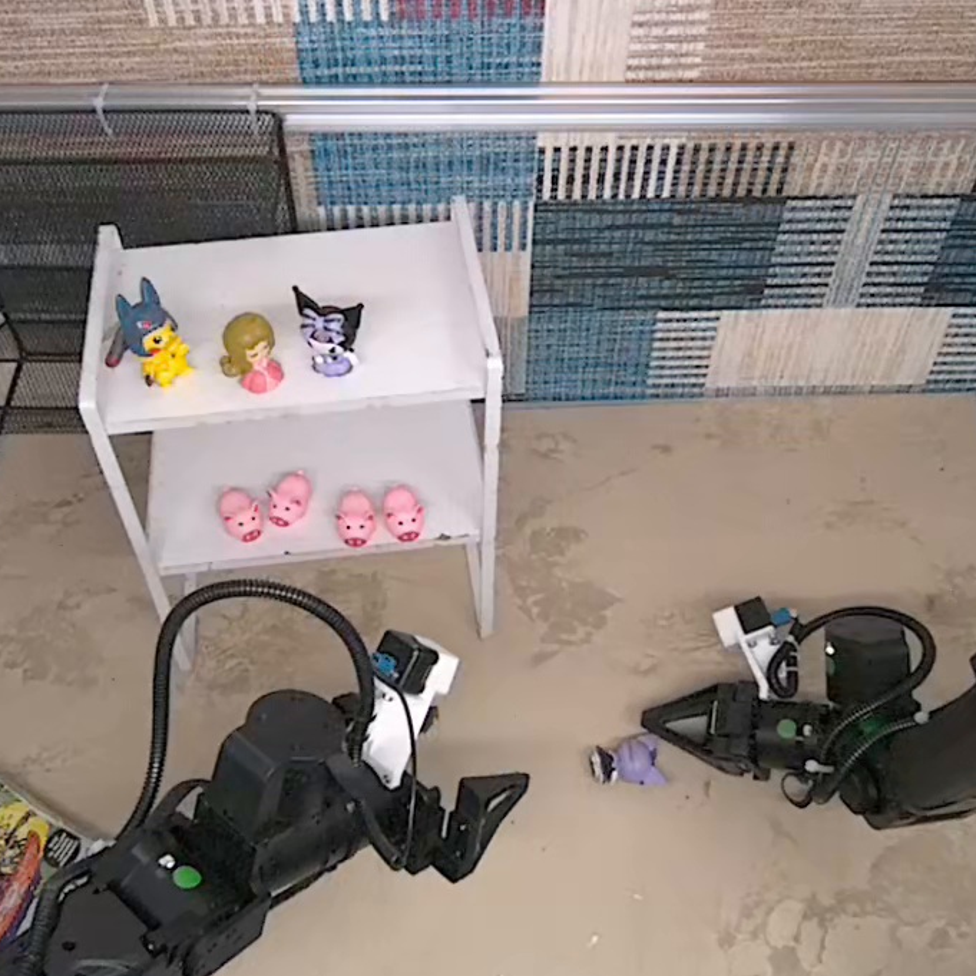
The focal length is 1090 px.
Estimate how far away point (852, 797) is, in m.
0.795
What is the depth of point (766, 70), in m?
0.968
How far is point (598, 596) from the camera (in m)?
1.079
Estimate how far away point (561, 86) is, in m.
0.978
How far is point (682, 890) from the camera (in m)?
0.884
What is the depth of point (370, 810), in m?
0.680
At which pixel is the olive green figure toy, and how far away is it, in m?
(248, 359), 0.762 m
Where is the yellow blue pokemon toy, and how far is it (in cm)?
(146, 333), 75.1 cm
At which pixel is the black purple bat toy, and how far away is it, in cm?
(328, 330), 74.9 cm
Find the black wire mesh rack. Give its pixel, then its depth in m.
(10, 212), 1.058 m
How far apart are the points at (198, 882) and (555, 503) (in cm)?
64.3
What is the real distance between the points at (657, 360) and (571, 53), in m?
0.385
